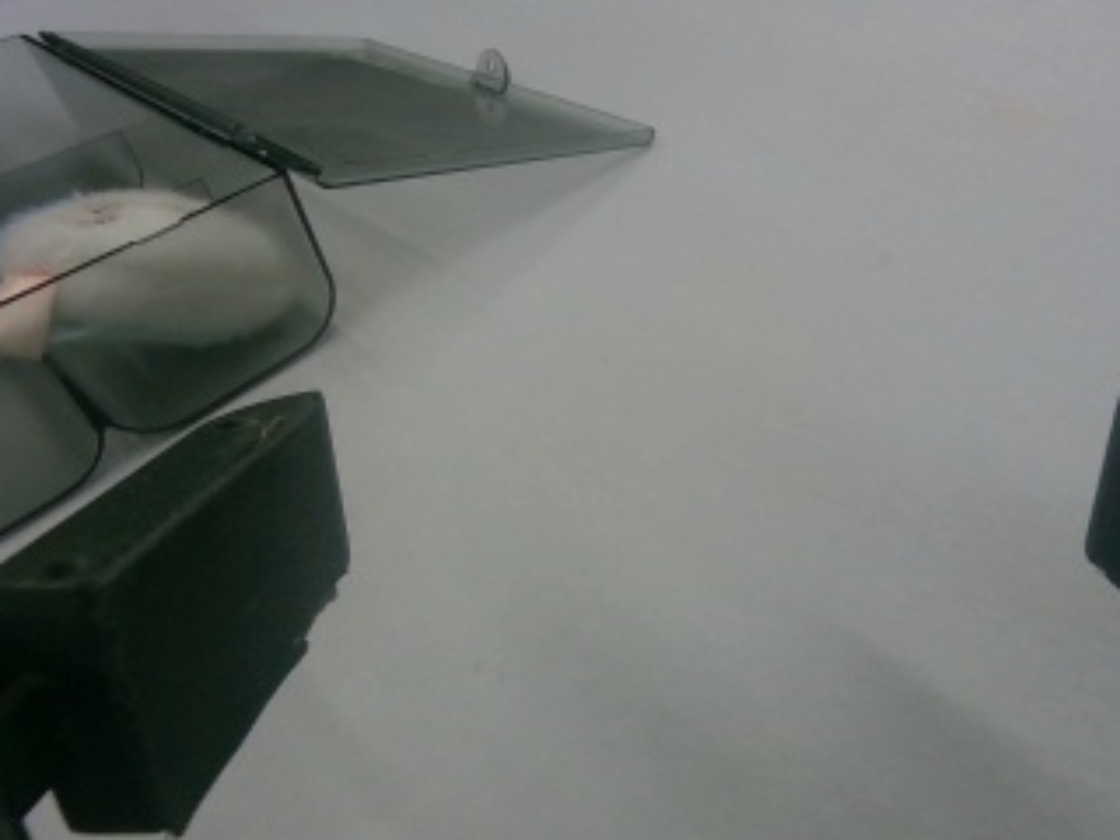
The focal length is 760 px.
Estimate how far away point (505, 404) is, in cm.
17.7
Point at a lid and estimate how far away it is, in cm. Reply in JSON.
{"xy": [355, 113], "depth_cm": 29.8}
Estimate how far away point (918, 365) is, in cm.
17.7
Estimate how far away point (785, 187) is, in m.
0.239
